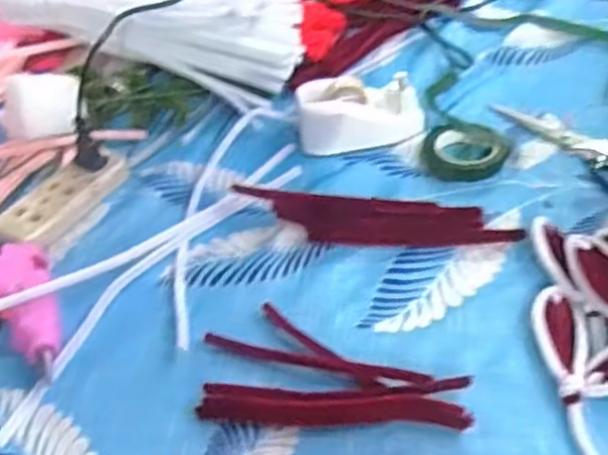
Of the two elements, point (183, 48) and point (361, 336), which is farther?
point (183, 48)

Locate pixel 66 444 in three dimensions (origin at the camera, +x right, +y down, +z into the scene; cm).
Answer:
(-13.1, 12.0, 39.8)

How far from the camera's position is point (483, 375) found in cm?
40.8

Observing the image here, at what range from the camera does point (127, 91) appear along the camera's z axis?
64.1cm

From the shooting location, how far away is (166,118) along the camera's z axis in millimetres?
632

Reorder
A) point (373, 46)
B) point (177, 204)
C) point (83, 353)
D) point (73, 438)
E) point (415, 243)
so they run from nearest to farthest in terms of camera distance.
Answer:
point (73, 438) → point (83, 353) → point (415, 243) → point (177, 204) → point (373, 46)

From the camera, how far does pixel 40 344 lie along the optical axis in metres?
0.43

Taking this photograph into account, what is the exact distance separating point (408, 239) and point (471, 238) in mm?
43

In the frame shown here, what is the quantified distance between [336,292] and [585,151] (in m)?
0.24

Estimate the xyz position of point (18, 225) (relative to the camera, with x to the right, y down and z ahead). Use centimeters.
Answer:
(-20.7, -0.2, 51.4)

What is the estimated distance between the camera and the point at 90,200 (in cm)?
54.5

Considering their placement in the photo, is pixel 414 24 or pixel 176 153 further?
pixel 414 24

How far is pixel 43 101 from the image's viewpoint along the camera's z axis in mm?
535

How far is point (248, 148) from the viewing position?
23.46 inches

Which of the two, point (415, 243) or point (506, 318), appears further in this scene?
point (415, 243)

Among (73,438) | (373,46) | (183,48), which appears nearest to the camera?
(73,438)

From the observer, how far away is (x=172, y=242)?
0.51 m

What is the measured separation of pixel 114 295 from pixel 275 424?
149 millimetres

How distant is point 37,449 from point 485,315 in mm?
271

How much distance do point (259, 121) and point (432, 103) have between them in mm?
149

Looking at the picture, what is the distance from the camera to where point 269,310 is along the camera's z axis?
459 mm

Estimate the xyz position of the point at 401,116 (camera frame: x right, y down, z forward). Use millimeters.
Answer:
(80, -91, 580)

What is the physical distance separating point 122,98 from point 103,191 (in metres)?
0.12
